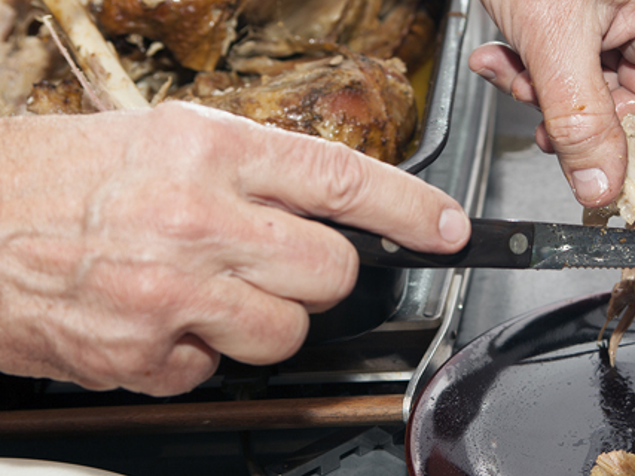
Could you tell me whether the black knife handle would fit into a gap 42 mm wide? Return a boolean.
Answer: true
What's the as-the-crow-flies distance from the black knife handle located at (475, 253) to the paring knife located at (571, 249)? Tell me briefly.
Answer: Best guess: 41 mm.
